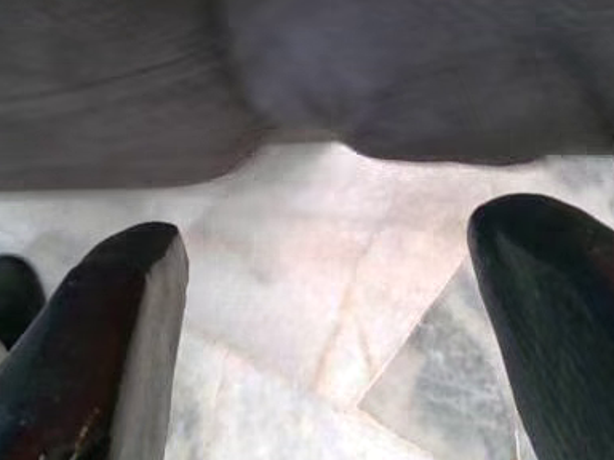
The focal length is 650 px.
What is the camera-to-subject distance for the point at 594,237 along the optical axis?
80mm

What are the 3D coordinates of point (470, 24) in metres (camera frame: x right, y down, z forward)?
(0.037, -0.047, 0.150)

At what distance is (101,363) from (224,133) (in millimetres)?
189

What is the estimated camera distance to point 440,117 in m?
0.170

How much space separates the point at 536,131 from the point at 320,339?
0.514m

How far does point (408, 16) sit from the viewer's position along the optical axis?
15.6 cm

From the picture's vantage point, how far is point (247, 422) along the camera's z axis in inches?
25.52

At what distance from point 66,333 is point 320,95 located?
0.130 metres

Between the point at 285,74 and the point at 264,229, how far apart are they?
46.5 centimetres

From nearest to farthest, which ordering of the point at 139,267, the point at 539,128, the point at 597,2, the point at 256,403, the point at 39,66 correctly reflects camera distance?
the point at 139,267, the point at 597,2, the point at 539,128, the point at 39,66, the point at 256,403

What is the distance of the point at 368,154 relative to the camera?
192 mm

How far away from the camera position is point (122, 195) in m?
0.609

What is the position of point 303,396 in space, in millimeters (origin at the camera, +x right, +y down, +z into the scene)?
(-6, 168, 663)

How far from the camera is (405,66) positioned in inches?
6.43

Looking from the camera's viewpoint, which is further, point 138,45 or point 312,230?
point 312,230

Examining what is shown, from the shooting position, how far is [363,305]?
0.677 meters

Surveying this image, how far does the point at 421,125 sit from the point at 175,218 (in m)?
0.480

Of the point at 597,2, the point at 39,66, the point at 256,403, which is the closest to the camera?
the point at 597,2

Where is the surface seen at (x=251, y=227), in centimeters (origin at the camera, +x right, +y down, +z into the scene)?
(-5.6, -0.3, 64.5)

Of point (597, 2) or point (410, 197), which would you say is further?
point (410, 197)

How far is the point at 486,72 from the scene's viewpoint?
0.157m

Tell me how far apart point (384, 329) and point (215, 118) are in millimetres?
484
